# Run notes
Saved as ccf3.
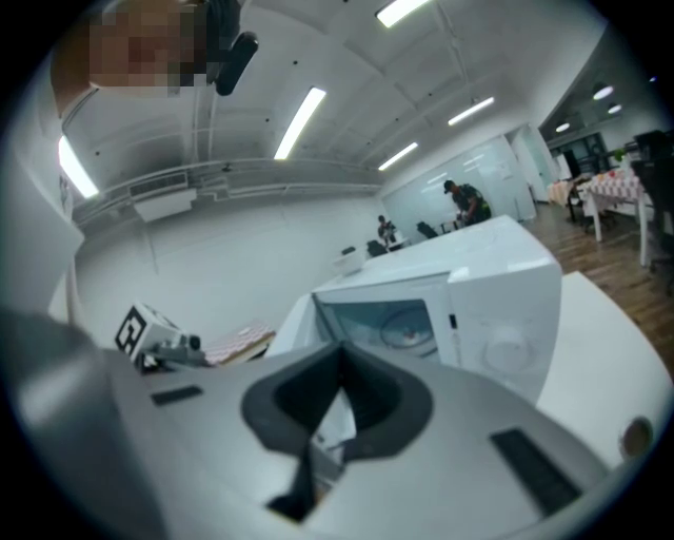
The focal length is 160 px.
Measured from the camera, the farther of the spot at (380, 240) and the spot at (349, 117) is the spot at (380, 240).
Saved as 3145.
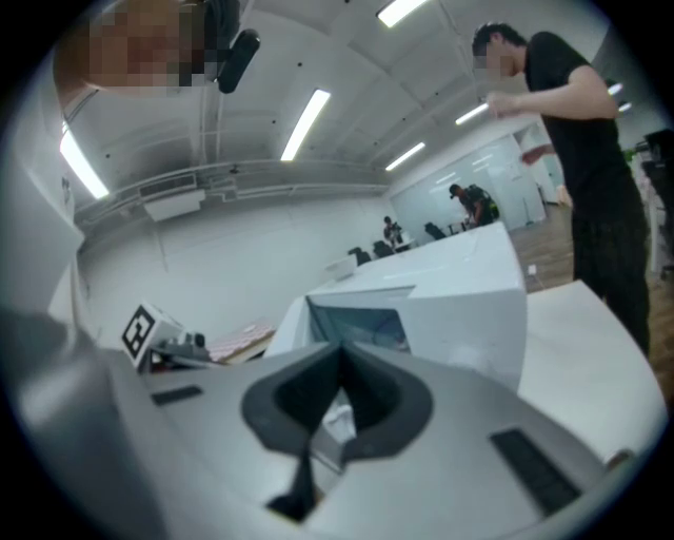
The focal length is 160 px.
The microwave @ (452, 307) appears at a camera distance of 0.4 ft.
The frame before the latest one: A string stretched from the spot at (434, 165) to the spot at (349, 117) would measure 9.3 ft.
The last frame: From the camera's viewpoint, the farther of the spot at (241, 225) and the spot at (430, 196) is the spot at (430, 196).
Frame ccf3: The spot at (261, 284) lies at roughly 9.0 ft from the camera.
